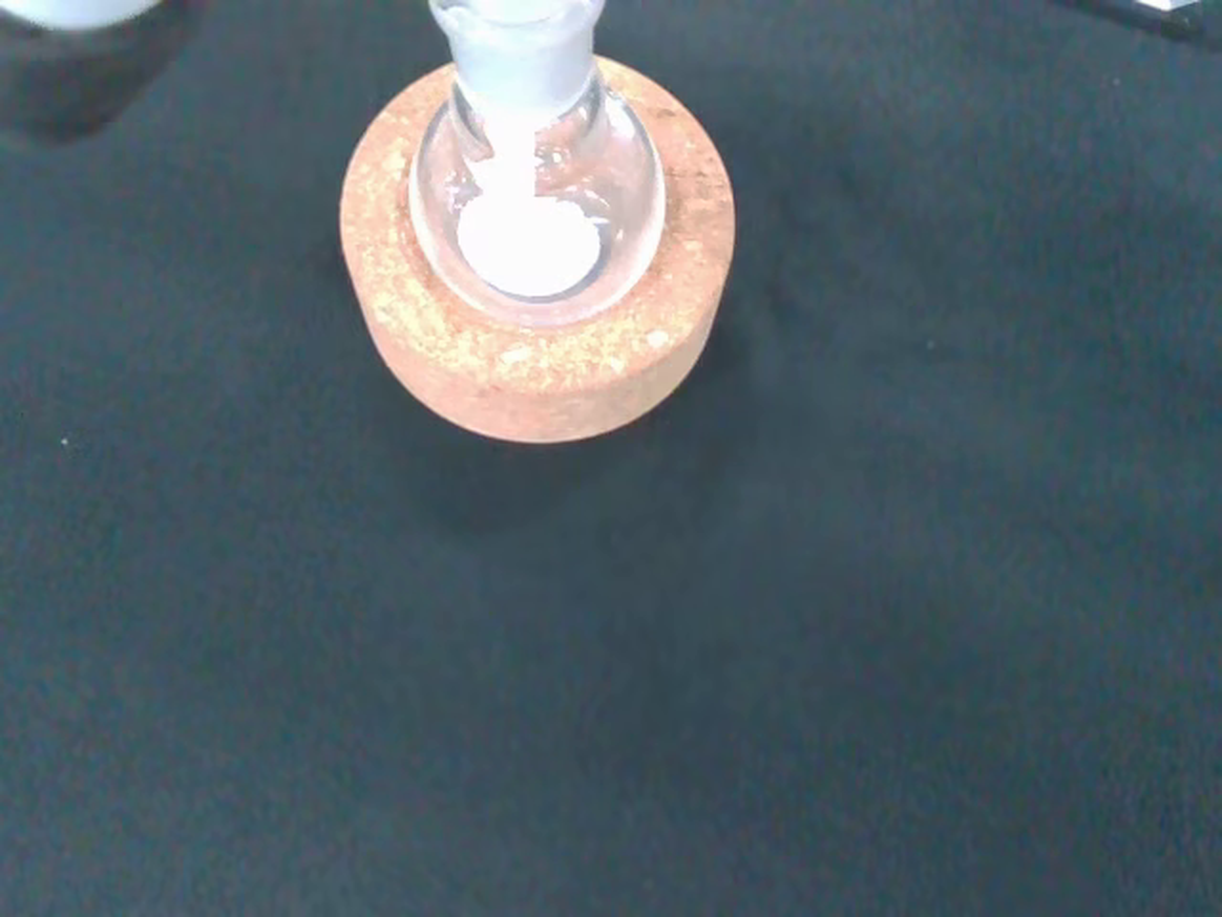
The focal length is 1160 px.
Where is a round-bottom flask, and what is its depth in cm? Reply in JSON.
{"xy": [537, 190], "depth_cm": 21.9}
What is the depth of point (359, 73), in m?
0.28
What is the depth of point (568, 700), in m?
0.23
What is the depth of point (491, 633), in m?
0.23
